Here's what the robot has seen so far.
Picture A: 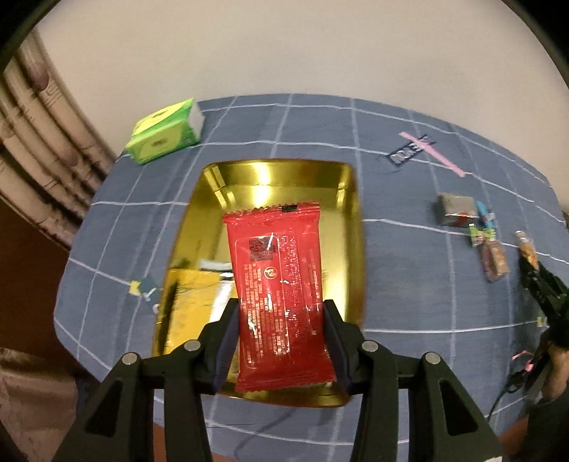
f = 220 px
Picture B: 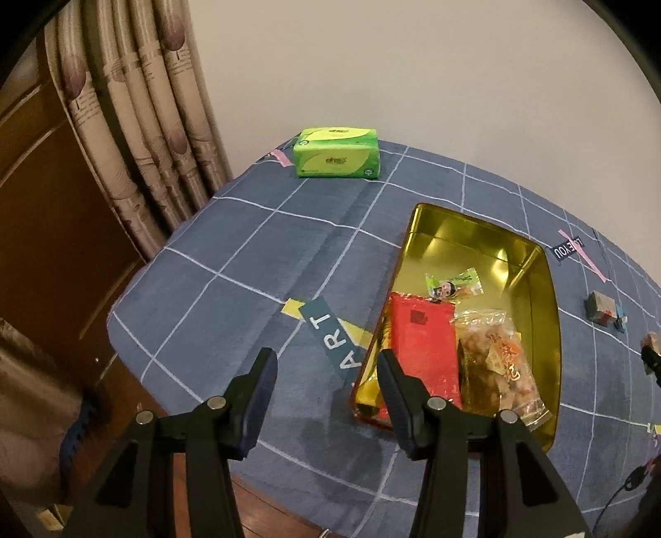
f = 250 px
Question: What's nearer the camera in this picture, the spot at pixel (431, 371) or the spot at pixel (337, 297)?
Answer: the spot at pixel (431, 371)

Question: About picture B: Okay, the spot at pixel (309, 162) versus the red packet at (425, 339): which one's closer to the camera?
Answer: the red packet at (425, 339)

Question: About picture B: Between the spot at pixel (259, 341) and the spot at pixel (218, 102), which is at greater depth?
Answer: the spot at pixel (218, 102)

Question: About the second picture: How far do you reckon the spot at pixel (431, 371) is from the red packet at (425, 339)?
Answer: 27 millimetres

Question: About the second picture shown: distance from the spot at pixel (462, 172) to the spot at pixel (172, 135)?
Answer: 763 millimetres

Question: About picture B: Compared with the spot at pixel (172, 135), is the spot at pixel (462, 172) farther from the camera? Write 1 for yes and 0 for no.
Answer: 0

